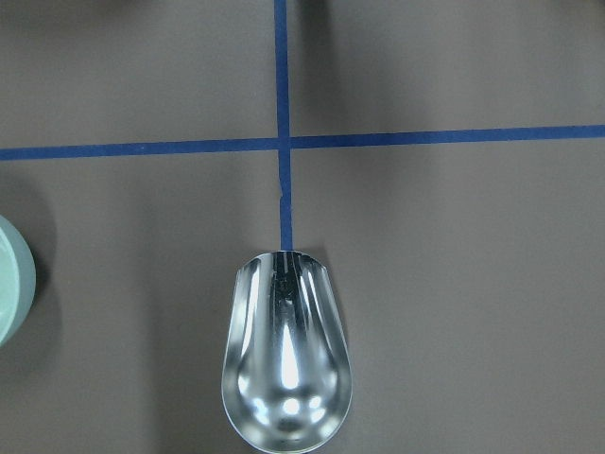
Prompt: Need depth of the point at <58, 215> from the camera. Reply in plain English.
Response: Roughly 37.0 cm.

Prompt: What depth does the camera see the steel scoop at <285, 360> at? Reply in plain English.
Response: Maybe 33.6 cm.

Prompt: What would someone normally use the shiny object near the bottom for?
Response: Scooping up loose or dry goods

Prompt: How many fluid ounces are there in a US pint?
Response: There are 16 US fluid ounces in a US pint.

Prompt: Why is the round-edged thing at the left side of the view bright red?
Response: It isn't red; it's a pale mint green.

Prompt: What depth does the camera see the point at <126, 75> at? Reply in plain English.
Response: About 36.6 cm.

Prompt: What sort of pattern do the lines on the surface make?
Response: Straight blue lines cross each other, dividing the grey surface into sections.

